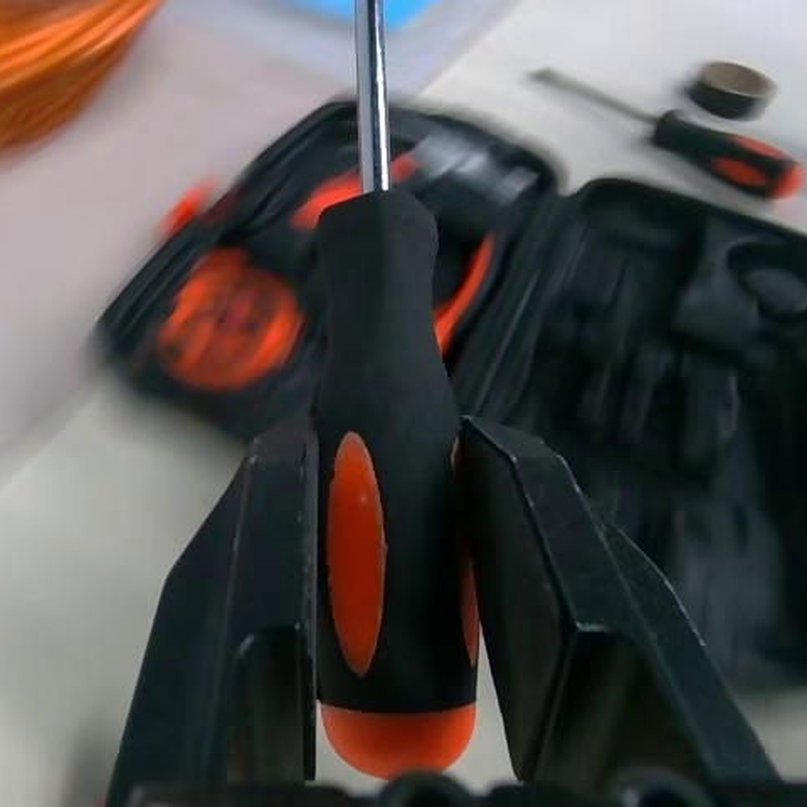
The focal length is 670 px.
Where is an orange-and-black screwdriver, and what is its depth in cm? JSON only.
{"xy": [382, 503], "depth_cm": 8.6}
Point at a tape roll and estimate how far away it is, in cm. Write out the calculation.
Location: (733, 84)
Endpoints: (697, 75), (763, 108)
Span in pixels = √((763 - 697)² + (108 - 75)²) = 74 px
Real span ≈ 4.9 cm
Depth = focal length · real span / span in pixels = 670 · 4.9 / 74 = 44.4 cm
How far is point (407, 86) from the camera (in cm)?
41.8
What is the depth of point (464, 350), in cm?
25.6
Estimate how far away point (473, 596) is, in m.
0.087
